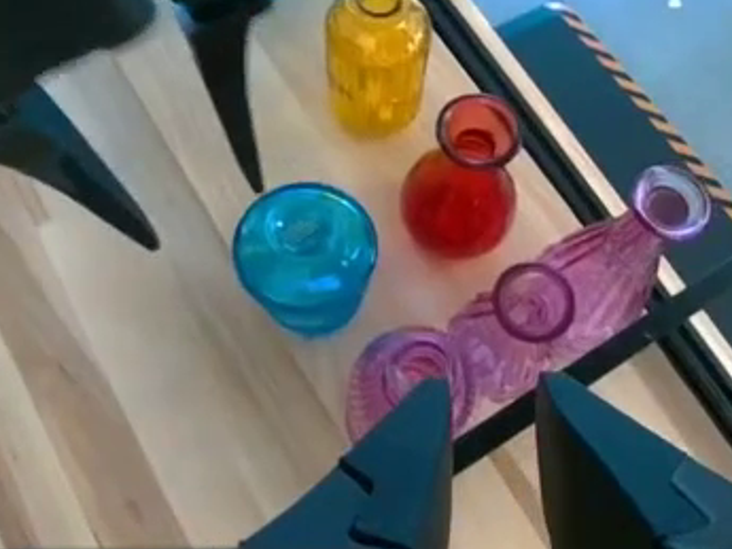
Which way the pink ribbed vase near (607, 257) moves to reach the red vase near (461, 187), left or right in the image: left.
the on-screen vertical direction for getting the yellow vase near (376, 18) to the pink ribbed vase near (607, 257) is down
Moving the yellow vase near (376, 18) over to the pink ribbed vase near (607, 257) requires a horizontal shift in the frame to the right.
